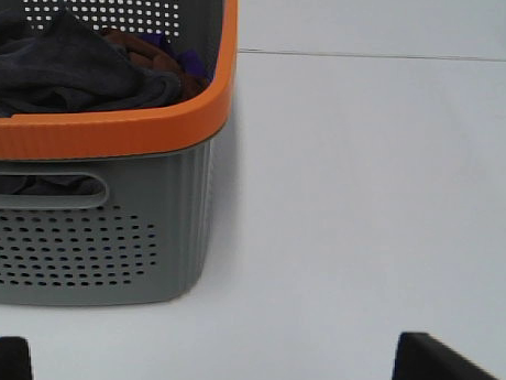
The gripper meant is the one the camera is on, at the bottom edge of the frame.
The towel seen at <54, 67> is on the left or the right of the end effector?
Left for the towel seen at <54, 67>.
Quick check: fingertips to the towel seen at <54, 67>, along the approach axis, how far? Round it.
Roughly 15 in.
